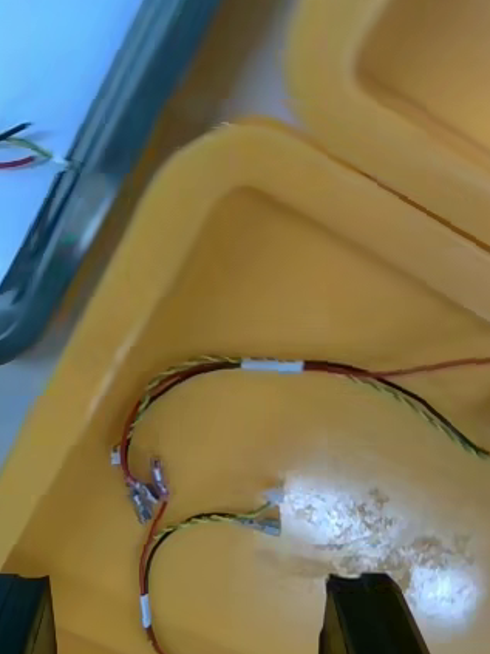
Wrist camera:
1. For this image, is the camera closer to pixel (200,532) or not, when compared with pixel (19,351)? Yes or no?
No
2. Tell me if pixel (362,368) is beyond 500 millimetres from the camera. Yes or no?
No
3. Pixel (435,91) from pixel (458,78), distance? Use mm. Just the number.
8
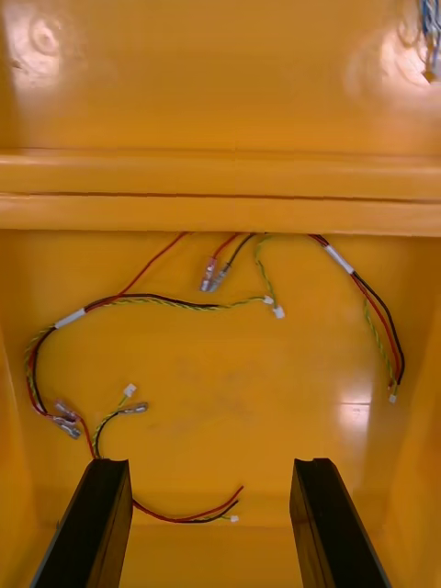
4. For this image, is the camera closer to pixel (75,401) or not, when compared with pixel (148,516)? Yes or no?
Yes
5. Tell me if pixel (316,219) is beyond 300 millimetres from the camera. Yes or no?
No
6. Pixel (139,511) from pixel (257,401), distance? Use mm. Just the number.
148
